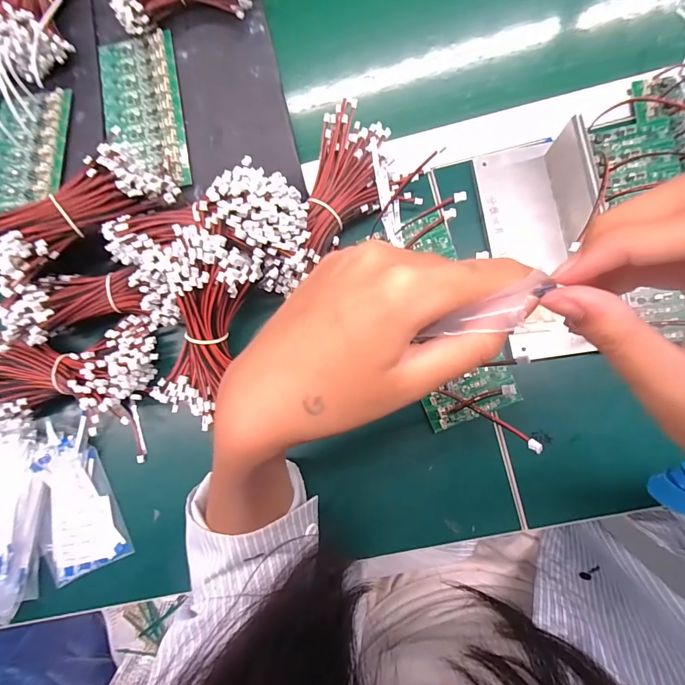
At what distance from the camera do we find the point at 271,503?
0.779 feet

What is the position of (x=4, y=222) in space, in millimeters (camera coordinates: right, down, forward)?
(-281, -100, 310)

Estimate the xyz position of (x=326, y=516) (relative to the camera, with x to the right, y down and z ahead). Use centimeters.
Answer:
(-1.4, 15.4, 33.1)

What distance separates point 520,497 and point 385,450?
124 mm

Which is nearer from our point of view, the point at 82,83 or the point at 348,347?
the point at 348,347

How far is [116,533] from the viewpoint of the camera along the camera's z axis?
14.06 inches

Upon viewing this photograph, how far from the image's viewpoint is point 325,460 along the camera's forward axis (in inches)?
13.39

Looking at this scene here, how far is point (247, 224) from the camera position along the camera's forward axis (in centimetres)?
30.4

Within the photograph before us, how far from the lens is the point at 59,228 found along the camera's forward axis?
1.073 ft

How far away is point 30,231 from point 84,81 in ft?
0.715

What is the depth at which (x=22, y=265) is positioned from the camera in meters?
0.316

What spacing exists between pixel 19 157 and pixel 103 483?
34.6 cm

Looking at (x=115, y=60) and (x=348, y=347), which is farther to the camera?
(x=115, y=60)

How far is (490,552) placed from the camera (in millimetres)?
408

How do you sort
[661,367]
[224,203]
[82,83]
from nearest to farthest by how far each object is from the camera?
[661,367]
[224,203]
[82,83]

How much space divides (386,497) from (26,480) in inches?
13.38

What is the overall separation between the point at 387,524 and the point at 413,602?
0.111m

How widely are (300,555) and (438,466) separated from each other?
14.5cm

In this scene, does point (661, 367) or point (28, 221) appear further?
point (28, 221)

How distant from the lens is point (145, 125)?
39.4 cm

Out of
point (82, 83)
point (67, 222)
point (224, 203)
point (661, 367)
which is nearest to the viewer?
point (661, 367)

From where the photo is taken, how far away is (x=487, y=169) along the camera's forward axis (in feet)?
1.172

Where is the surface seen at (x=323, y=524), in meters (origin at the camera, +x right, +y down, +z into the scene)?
(-0.017, 0.161, 0.329)
